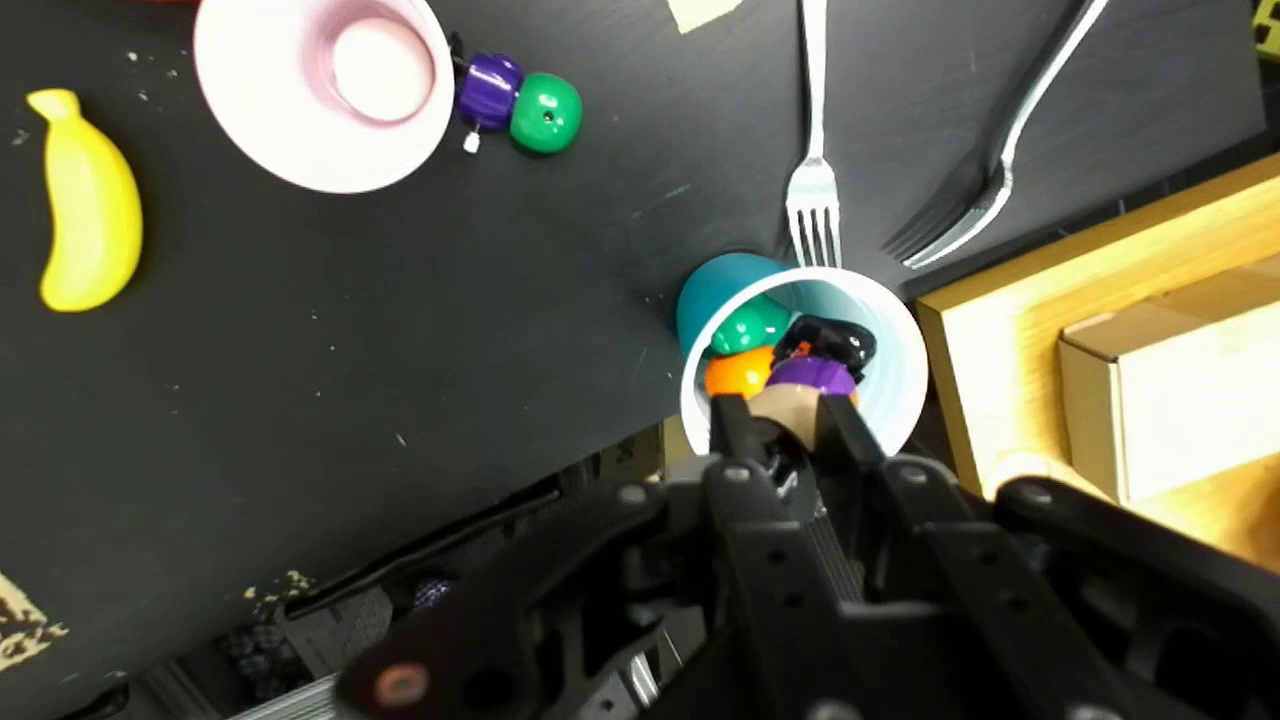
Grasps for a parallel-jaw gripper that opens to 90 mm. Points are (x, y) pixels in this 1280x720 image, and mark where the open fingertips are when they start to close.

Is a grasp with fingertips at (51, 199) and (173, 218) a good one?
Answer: Yes

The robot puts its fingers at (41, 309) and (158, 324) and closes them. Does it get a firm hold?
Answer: No

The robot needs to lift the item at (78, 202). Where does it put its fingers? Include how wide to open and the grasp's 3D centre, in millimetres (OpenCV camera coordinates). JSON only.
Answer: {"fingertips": [[19, 170], [197, 256]], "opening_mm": 76, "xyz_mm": [-239, -66, 329]}

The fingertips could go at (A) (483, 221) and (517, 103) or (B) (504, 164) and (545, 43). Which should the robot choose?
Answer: B

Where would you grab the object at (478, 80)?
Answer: [[504, 160], [542, 46]]

